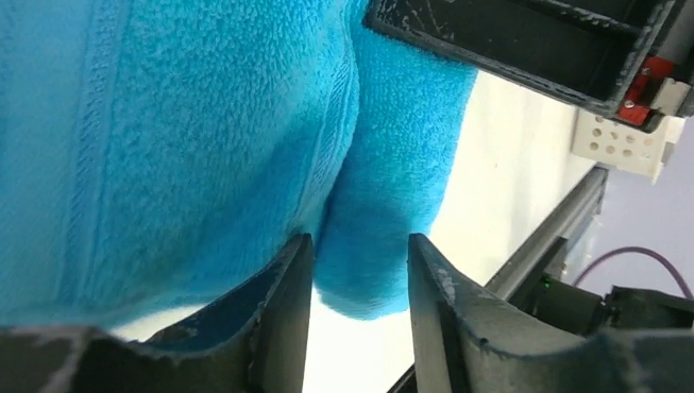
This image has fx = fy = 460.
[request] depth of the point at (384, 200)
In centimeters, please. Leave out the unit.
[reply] 15.9
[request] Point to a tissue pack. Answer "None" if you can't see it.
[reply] None
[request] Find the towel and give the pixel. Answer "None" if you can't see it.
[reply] (173, 109)
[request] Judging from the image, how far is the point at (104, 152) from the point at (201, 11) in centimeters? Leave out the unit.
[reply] 3.8
